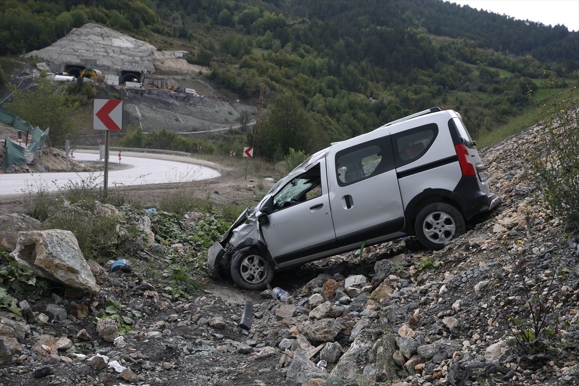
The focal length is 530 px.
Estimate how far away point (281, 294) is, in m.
8.039
